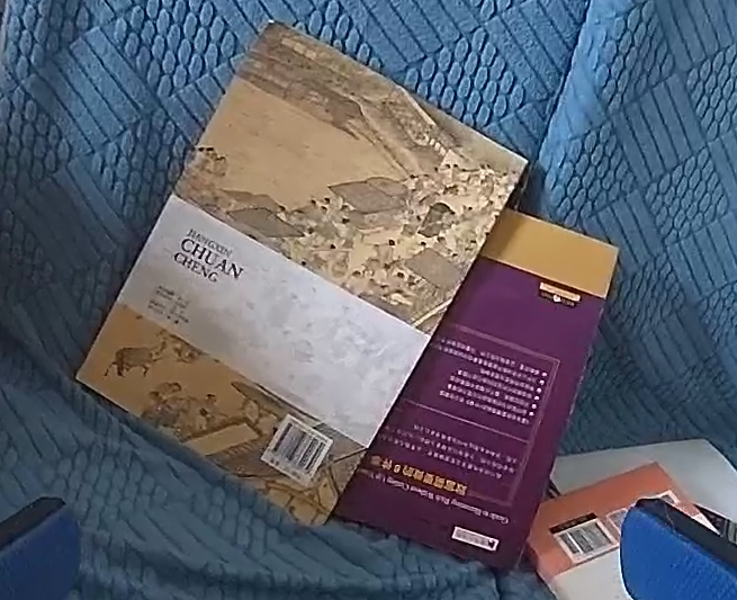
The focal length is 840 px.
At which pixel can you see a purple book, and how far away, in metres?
(495,403), 0.505 metres

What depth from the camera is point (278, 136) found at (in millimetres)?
505

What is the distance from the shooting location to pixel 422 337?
496 mm

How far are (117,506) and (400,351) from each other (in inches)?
7.44

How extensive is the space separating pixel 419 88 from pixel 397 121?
30 mm

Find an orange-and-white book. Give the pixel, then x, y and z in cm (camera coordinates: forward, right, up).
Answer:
[596, 549], at (53.0, 15.3, -16.7)

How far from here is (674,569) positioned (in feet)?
0.377

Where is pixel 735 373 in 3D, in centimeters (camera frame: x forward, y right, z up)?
(66.5, 31.3, -6.2)

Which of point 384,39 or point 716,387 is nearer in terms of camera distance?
point 384,39

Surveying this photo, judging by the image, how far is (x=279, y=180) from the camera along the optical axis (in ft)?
1.667

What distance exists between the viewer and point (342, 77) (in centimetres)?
50.2

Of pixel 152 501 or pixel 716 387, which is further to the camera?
pixel 716 387

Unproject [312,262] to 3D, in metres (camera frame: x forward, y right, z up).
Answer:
(0.507, -0.034, 0.023)

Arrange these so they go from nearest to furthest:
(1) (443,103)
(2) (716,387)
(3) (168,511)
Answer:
(3) (168,511)
(1) (443,103)
(2) (716,387)

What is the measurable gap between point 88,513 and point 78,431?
6.8 cm

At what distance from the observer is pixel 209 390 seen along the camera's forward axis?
50.5cm

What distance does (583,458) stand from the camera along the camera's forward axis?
24.48 inches

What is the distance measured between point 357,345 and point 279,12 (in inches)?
8.18

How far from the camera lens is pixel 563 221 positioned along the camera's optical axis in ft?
1.780
